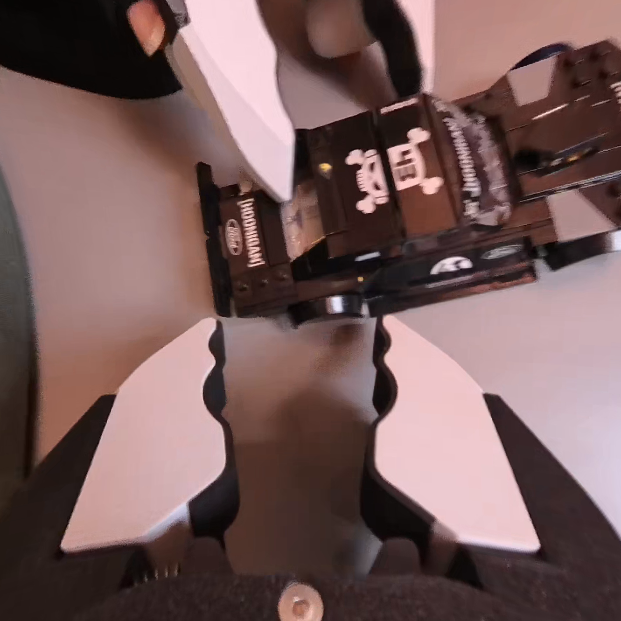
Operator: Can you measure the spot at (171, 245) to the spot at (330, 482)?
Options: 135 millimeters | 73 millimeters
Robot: 135 millimeters
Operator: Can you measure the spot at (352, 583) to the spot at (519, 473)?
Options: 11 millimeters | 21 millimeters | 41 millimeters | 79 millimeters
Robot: 41 millimeters
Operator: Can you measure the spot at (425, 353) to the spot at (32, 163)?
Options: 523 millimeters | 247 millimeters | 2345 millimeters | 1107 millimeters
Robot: 247 millimeters
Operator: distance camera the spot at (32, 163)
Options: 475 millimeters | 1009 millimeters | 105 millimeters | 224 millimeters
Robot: 224 millimeters
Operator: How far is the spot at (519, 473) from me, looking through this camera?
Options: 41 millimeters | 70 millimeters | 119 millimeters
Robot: 70 millimeters
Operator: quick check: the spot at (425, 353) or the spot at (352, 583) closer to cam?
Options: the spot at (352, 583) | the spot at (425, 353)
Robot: the spot at (352, 583)
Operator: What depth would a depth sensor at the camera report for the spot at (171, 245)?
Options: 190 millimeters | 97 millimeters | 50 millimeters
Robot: 190 millimeters
